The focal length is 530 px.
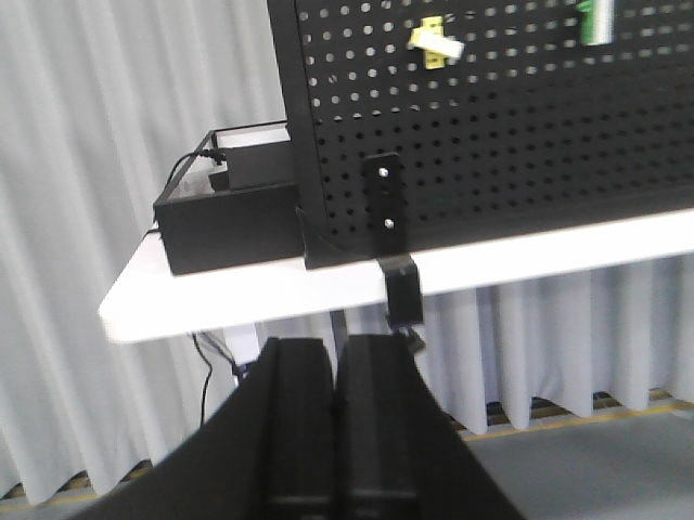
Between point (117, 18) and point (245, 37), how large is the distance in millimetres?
245

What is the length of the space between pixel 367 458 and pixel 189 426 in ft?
4.783

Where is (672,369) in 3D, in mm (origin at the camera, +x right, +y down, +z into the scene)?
(889, 343, 1410)

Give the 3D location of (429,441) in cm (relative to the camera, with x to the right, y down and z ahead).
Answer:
(1.4, 3.0, 7.9)

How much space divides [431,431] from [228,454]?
3.0cm

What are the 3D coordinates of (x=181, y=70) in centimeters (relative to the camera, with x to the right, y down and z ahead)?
(-31.7, -35.2, 112.8)

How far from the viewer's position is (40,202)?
117.1cm

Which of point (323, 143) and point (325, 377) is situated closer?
point (325, 377)

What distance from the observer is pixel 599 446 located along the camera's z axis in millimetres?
1346

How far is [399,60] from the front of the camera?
425 mm

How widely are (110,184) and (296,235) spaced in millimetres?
819

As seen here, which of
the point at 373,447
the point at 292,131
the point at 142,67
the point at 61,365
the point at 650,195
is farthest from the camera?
the point at 61,365

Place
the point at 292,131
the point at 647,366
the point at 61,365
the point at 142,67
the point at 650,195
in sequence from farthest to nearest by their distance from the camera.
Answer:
the point at 647,366
the point at 61,365
the point at 142,67
the point at 650,195
the point at 292,131

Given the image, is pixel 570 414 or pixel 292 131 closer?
pixel 292 131

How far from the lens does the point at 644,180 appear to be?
1.561ft

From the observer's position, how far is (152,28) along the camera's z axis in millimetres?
1095

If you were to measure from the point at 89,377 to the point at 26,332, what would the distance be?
0.181 metres

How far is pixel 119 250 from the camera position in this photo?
1.219 m

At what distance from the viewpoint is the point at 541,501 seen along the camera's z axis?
122.6 centimetres

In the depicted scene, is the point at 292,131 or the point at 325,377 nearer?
the point at 325,377

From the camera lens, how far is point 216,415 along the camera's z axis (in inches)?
3.29

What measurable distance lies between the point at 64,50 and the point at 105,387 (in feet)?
2.620

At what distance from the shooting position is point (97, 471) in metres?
1.374
